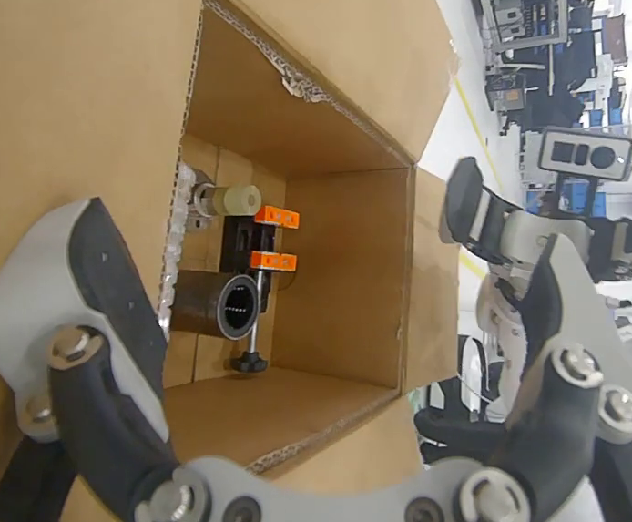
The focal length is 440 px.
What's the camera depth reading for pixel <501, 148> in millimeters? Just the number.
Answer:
5673
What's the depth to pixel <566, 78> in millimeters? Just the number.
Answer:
4889
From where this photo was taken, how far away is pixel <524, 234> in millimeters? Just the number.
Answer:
291
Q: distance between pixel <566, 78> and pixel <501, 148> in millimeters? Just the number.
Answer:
1164
